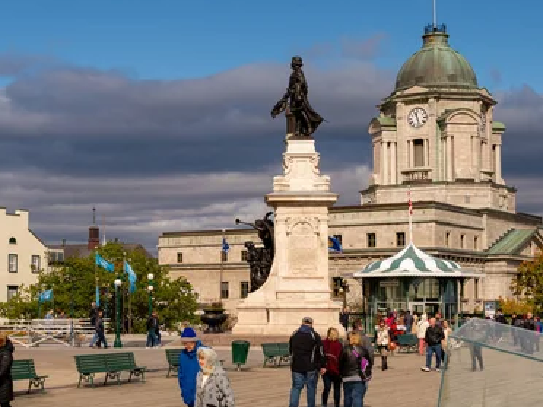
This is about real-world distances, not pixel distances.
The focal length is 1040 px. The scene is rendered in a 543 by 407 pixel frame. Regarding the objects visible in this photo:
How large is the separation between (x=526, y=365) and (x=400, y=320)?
36.7 metres

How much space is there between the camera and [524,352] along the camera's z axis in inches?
622

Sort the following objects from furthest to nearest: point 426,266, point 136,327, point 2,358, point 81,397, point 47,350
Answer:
point 136,327, point 426,266, point 47,350, point 81,397, point 2,358

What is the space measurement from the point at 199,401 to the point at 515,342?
241 inches

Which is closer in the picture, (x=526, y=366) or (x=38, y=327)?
(x=526, y=366)

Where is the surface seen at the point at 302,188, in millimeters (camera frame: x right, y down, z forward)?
(1273, -592, 42515)

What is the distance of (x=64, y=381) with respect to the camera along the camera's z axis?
2653 centimetres

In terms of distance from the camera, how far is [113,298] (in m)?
76.1

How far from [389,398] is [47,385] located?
8.46 metres

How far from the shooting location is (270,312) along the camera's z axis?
42675 millimetres

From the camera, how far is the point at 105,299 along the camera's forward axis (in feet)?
197

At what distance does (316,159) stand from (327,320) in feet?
22.1

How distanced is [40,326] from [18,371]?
3154 cm

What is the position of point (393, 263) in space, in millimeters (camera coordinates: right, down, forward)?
(6037, 2976, 51989)

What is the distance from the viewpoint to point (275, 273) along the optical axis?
42.7m

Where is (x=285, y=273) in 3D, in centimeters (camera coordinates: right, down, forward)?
(56, 284, 4221)

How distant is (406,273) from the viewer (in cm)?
5028

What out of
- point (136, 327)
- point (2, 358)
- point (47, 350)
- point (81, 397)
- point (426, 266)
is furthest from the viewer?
point (136, 327)

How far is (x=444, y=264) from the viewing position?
51.4m

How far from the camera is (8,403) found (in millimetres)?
15474

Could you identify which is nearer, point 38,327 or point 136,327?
point 38,327

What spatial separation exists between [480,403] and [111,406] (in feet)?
26.0

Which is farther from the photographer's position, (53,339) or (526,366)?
(53,339)
